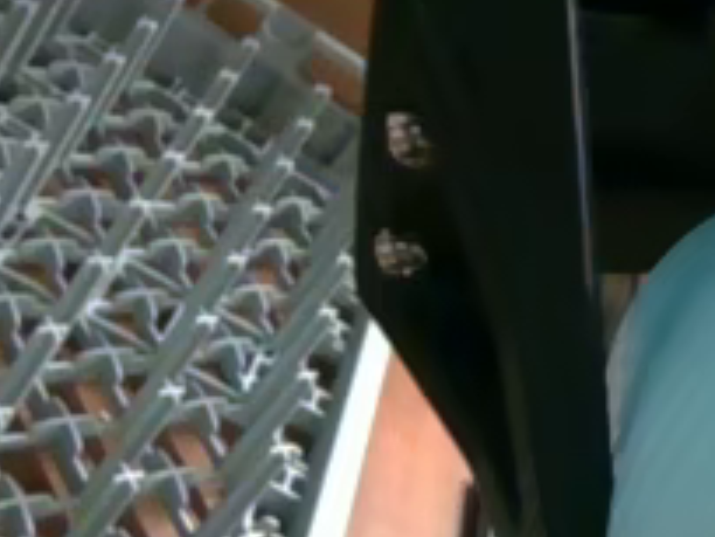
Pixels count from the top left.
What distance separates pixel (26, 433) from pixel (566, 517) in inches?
Approx. 19 in.

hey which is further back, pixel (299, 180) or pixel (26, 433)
Pixel (299, 180).

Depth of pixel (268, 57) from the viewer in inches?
Approx. 32 in.

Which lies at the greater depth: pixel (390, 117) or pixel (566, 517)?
Pixel (390, 117).

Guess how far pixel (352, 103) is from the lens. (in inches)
Approx. 32 in.

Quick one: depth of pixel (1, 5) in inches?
Approx. 31 in.

